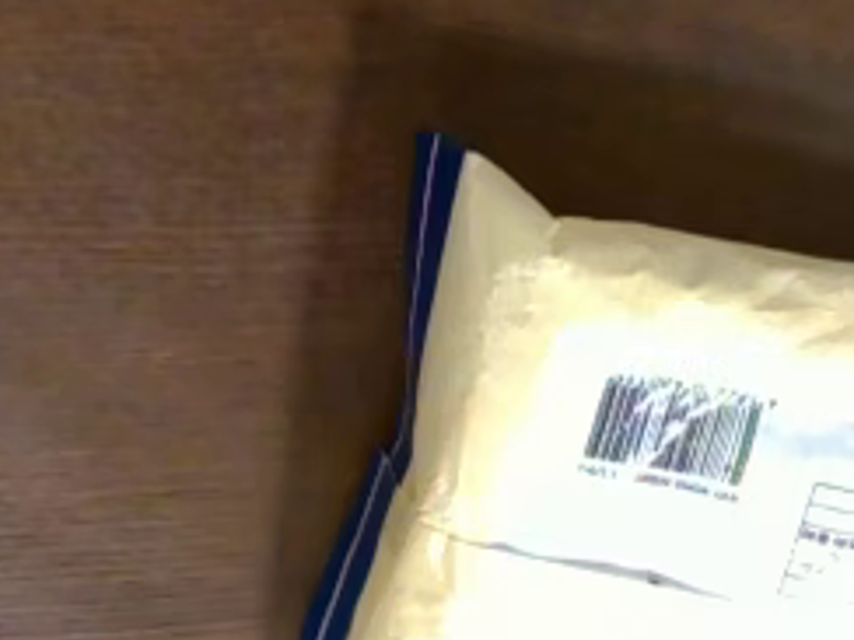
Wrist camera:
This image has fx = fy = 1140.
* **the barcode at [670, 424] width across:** 14 mm
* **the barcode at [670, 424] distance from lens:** 173 mm
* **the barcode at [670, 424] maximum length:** 25 mm
